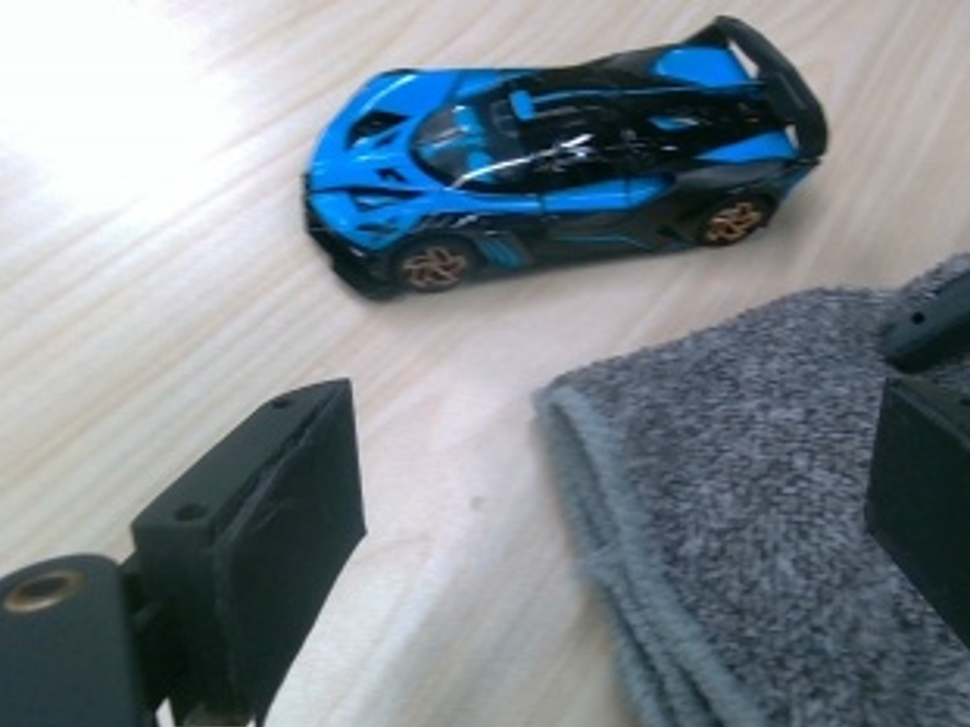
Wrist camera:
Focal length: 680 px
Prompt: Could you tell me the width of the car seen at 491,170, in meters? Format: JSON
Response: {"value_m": 0.056}

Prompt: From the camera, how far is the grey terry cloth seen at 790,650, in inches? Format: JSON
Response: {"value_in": 5.4}

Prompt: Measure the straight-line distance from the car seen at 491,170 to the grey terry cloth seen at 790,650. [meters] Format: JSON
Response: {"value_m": 0.139}

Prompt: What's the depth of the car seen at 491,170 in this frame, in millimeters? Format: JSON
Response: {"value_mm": 186}

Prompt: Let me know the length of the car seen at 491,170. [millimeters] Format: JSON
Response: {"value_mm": 152}

